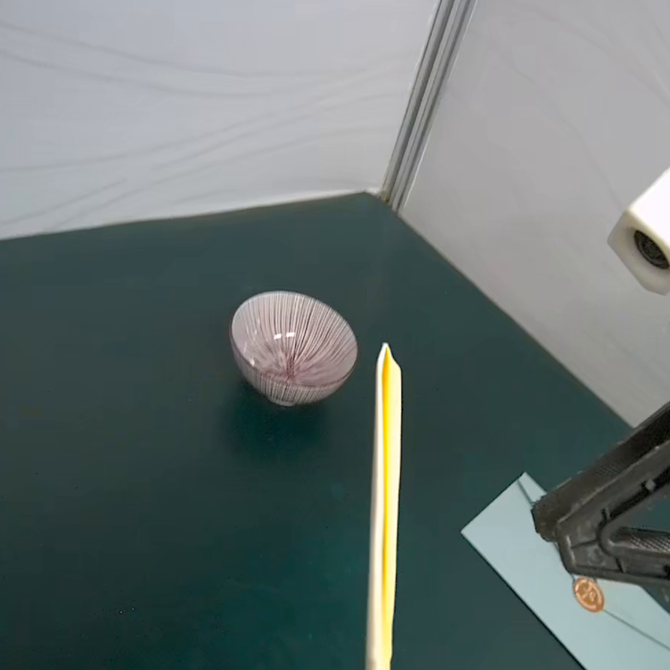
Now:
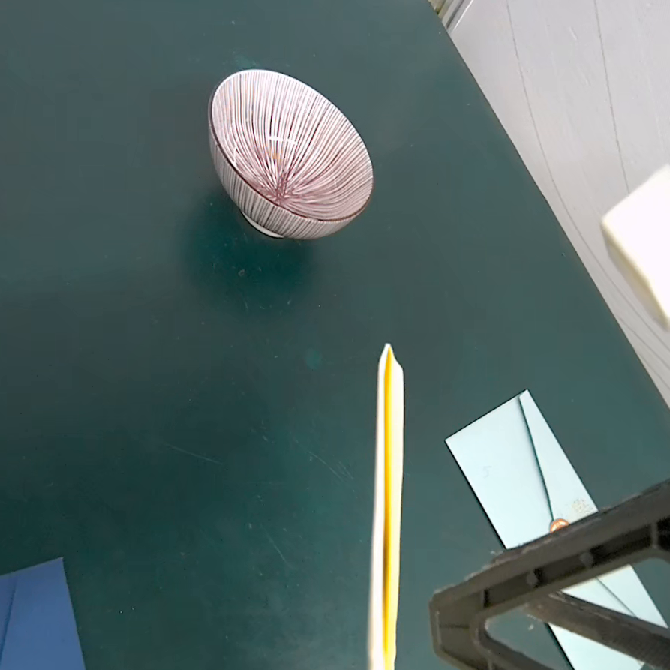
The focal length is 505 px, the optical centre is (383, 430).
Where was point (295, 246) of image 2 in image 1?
[309, 409]
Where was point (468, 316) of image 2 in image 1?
[459, 425]
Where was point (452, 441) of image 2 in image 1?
[466, 531]
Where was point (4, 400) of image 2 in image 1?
[115, 575]
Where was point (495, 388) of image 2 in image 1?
[495, 477]
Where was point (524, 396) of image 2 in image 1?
[523, 478]
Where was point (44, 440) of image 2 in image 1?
[146, 599]
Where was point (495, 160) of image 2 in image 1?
[456, 296]
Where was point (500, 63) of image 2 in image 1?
[443, 224]
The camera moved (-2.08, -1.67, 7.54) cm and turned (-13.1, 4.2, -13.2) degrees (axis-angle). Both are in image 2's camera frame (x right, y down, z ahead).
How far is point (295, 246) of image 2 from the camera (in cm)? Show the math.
Same point in image 1: (309, 409)
Lens distortion: small, but non-square pixels can throw off triangulation
Estimated depth ≈ 37.4 cm
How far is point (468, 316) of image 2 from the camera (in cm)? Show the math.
Same point in image 1: (459, 425)
Lens distortion: small, but non-square pixels can throw off triangulation
Estimated depth ≈ 44.0 cm
